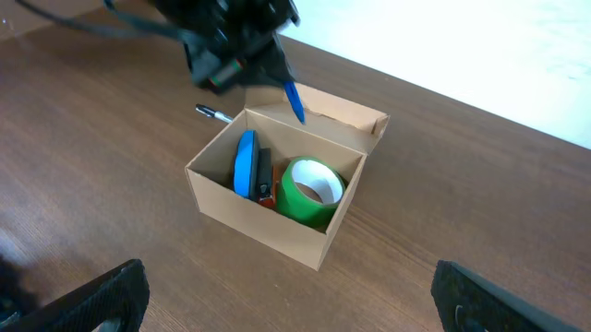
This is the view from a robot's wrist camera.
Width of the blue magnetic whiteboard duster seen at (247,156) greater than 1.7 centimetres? yes
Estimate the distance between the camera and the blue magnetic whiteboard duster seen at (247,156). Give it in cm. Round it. 41 centimetres
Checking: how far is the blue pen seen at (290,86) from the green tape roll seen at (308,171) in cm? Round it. 15 centimetres
